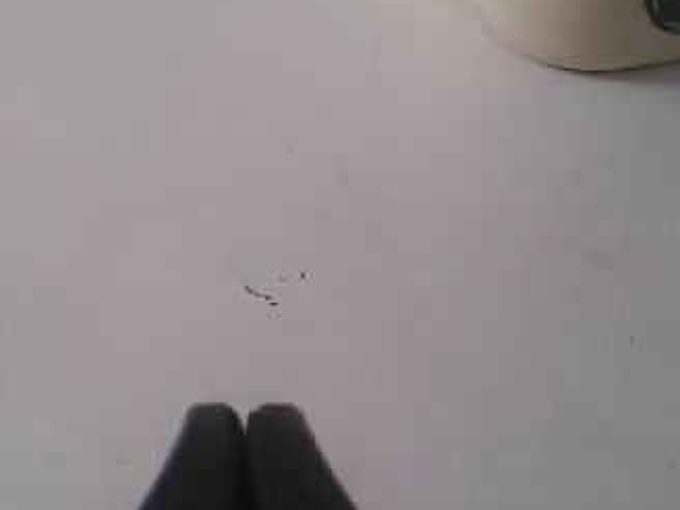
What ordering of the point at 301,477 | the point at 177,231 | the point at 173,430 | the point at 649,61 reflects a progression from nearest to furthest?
the point at 301,477, the point at 173,430, the point at 177,231, the point at 649,61

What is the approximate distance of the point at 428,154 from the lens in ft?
1.279

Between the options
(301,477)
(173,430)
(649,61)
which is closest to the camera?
(301,477)

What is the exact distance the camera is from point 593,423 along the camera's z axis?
297mm

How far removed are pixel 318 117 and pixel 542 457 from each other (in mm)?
174

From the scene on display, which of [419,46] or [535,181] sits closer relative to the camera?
[535,181]

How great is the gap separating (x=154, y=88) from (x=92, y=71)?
0.104 feet

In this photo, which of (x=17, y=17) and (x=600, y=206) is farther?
(x=17, y=17)

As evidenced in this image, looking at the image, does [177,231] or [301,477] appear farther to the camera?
[177,231]

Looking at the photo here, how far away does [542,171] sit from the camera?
15.12 inches

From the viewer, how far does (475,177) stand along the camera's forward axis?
38.0 centimetres

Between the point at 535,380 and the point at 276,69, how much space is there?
0.190 m

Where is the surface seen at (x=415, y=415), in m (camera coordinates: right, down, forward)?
(0.021, 0.045, 0.296)

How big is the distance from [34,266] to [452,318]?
5.48 inches

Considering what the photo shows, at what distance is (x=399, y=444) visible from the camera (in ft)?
0.947

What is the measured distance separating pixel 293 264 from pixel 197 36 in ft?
0.522

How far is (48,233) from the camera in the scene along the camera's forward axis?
0.349 metres

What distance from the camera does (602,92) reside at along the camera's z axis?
0.424 meters

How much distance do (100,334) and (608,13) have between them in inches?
9.00

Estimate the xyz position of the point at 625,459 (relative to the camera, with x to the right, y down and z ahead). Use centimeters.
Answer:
(7.5, 5.4, 28.9)

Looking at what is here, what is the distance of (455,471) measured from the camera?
28.2 centimetres

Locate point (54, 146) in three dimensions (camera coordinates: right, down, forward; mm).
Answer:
(-111, -42, 388)

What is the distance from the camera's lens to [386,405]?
298mm
